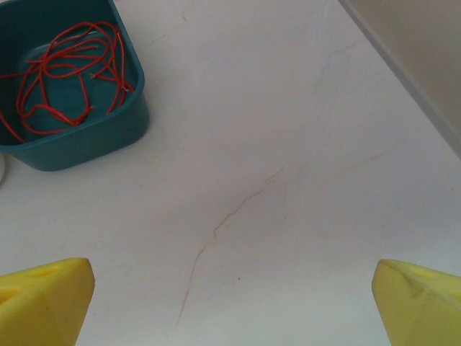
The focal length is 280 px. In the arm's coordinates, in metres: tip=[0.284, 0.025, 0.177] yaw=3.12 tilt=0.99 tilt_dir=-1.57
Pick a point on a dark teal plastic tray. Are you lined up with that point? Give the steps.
Dark teal plastic tray: pixel (31, 23)
Going straight down, the gripper lands at: (236, 310)
Gap right in the image ≈ -0.272 m
Gap up in the image ≈ 0.337 m
Image right, in the arm's axes = (cos(yaw), sin(yaw)) = (cos(3.12), sin(3.12)) = (-1.000, 0.022)
Image up, in the arm's axes = (-sin(yaw), cos(yaw)) = (-0.022, -1.000)
Move = gap right × image right + gap up × image up = -0.272 × (-1.000, 0.022) + 0.337 × (-0.022, -1.000) = (0.265, -0.343) m
New position = tip + move = (0.284, 0.025) + (0.265, -0.343) = (0.549, -0.318) m
Distance to move = √(0.265² + (-0.343)²) = 0.433 m
Lined up (within 0.02 m)? 0.433 ≥ 0.02, so no
